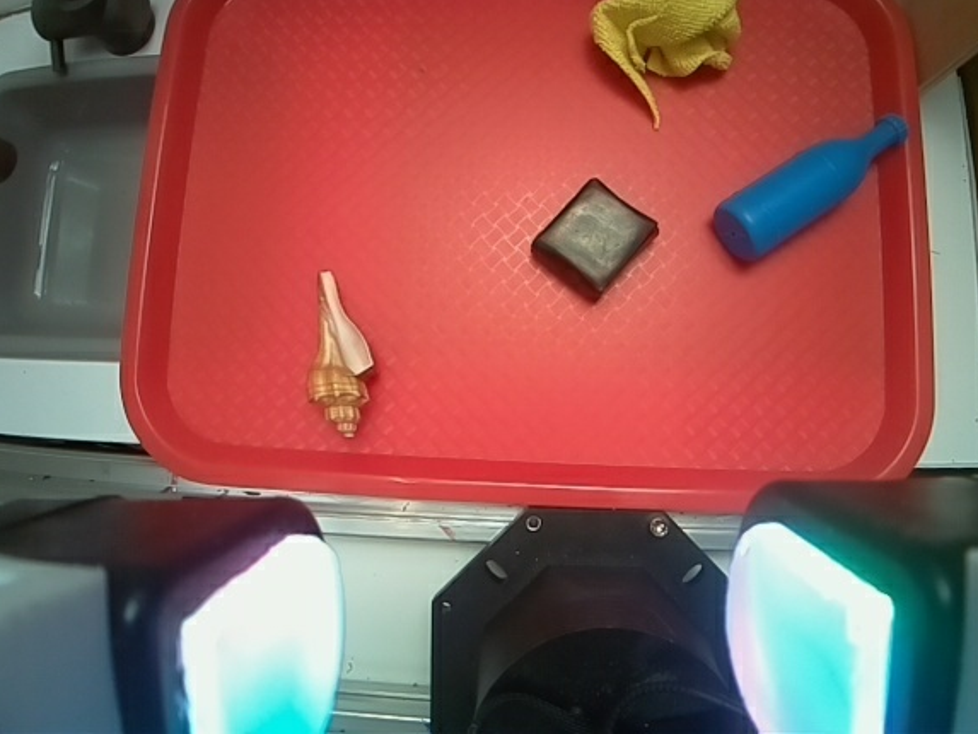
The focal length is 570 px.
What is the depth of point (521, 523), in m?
0.271
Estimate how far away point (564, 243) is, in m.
0.275
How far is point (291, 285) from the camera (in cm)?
30.0
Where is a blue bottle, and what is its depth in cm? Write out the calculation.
Pixel: (755, 221)
Edges: (795, 155), (831, 209)
Size in the image = √((831 − 795)² + (209 − 155)²) = 65 px
Physical size ≈ 3.3 cm
Depth = focal length × physical size ÷ size in the image = 570 × 3.3 ÷ 65 = 28.9 cm
